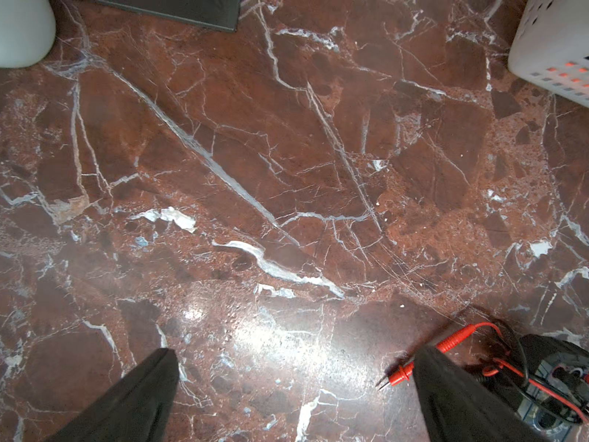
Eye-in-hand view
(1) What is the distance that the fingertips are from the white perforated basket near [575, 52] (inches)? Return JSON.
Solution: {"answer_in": 10.0}
